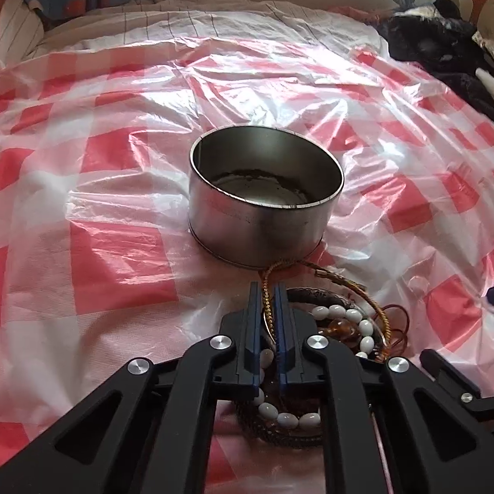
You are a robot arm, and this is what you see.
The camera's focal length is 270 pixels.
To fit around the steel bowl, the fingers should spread 8.1 centimetres.
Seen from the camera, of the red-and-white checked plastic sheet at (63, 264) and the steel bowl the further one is the steel bowl.
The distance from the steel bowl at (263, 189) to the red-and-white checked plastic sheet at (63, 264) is 14.8 centimetres.
